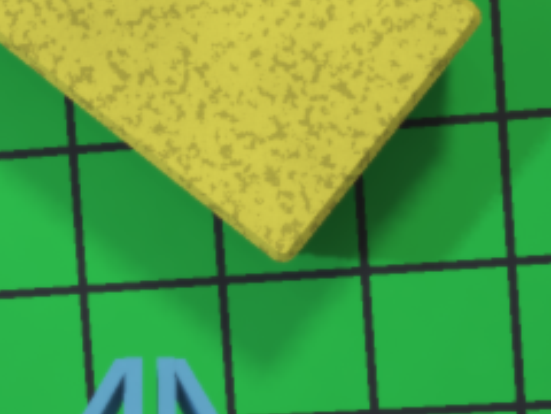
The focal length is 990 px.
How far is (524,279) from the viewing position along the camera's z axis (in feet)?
0.816

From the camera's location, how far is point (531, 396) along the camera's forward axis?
24.9 cm

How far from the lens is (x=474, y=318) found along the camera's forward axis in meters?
0.249

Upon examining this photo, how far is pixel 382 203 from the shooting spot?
9.78 inches

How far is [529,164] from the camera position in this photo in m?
0.249

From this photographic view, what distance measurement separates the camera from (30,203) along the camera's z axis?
0.248m

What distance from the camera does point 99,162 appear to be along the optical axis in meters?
0.248

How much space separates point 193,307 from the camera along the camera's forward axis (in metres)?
0.249

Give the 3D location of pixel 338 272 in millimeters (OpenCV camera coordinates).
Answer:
(16, 16, 249)

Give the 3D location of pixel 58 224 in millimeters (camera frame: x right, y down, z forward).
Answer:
(-55, 4, 248)
